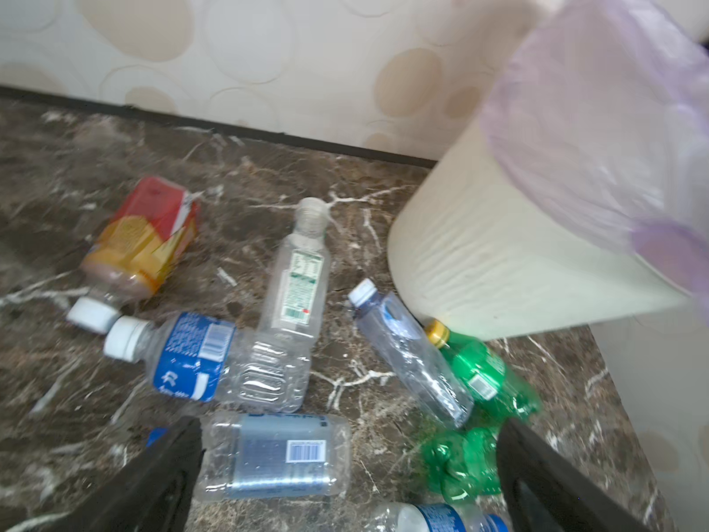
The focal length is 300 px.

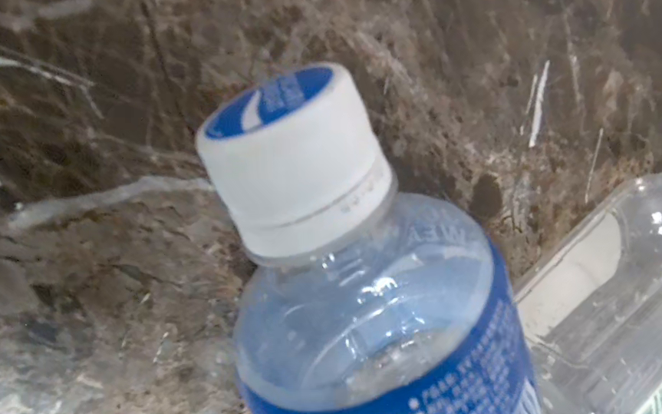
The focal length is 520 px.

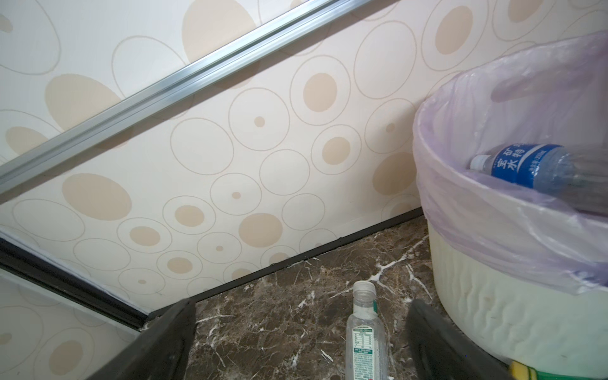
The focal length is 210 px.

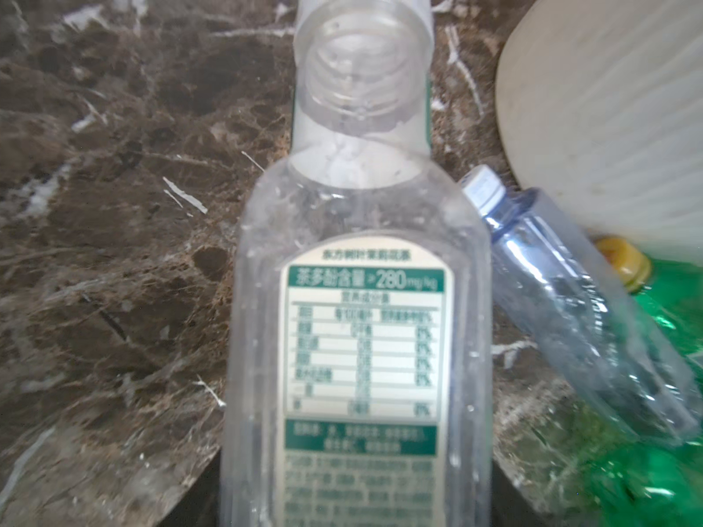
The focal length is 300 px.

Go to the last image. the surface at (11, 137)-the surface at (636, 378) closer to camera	the surface at (11, 137)
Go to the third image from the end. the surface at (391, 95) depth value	14.3 centimeters
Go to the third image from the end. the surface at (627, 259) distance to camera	15.6 centimeters
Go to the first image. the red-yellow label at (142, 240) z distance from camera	25.0 centimeters
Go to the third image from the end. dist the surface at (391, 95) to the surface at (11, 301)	10.0 centimeters
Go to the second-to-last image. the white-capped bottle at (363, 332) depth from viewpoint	32.3 centimeters
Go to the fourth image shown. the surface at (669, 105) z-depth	13.1 centimeters
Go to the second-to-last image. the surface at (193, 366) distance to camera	44.0 centimeters
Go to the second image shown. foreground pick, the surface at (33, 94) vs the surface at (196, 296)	the surface at (33, 94)
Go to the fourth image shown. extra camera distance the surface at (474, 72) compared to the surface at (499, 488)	15.7 centimeters
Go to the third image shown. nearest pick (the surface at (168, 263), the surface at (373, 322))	the surface at (373, 322)
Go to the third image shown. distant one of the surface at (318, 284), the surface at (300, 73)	the surface at (318, 284)
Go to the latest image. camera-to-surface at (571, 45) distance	16.3 centimeters
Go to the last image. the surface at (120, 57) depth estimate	15.4 centimeters
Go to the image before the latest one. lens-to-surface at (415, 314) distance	8.9 centimeters
